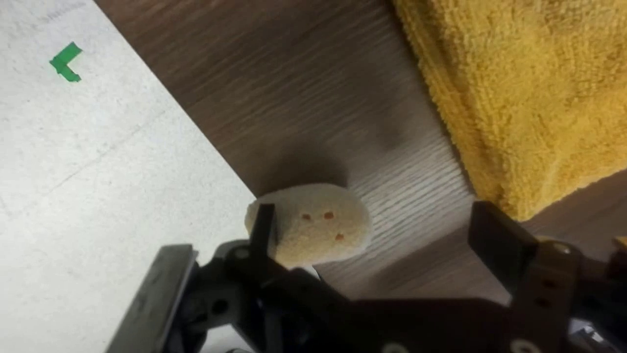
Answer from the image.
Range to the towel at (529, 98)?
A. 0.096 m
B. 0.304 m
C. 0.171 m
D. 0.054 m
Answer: C. 0.171 m
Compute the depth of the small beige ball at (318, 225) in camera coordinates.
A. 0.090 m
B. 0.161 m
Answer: B. 0.161 m
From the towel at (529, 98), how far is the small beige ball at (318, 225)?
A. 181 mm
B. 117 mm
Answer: B. 117 mm
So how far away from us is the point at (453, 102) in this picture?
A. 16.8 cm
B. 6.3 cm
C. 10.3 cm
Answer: A. 16.8 cm
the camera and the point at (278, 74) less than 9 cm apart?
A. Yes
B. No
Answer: B. No
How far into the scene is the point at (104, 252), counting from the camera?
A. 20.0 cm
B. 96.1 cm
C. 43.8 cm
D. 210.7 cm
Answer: B. 96.1 cm
